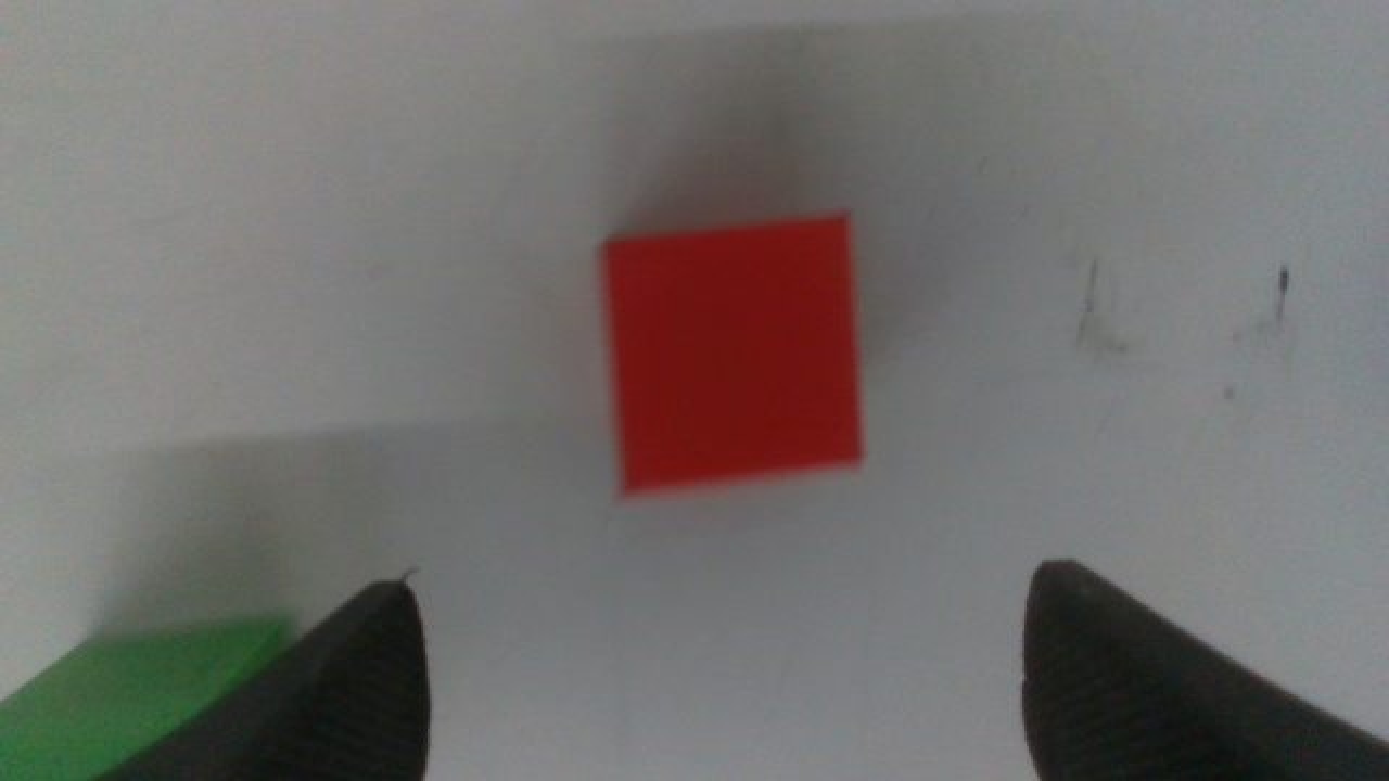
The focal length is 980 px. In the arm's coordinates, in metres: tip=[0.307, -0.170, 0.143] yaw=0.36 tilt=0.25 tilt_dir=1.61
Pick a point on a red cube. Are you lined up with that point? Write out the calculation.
Red cube: at (730, 300)
Spot straight below the gripper: (685, 465)
Offset right in the image ≈ 0.011 m
Offset up in the image ≈ 0.034 m
Image right, in the arm's axes = (cos(yaw), sin(yaw)) = (cos(0.36), sin(0.36)) = (0.936, 0.352)
Image up, in the arm's axes = (-sin(yaw), cos(yaw)) = (-0.352, 0.936)
Move = offset right × image right + offset up × image up = 0.011 × (0.936, 0.352) + 0.034 × (-0.352, 0.936) = (-0.002, 0.036) m
Goal = tip + move = (0.307, -0.170) + (-0.002, 0.036) = (0.305, -0.134) m
Length of the move = √((-0.002)² + 0.036²) = 0.036 m
Lined up (within 0.02 m)? 0.036 ≥ 0.02, so no
